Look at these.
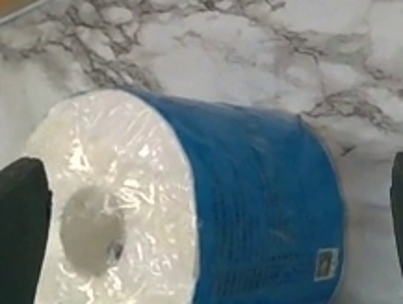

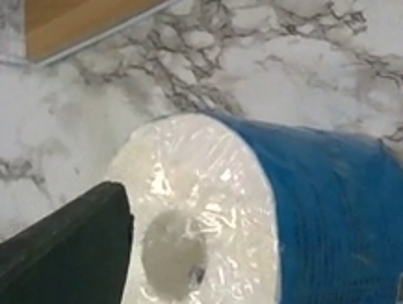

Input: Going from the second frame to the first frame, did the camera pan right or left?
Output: right
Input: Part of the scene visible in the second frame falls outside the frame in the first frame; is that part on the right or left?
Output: left
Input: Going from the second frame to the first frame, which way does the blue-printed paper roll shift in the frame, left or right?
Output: left
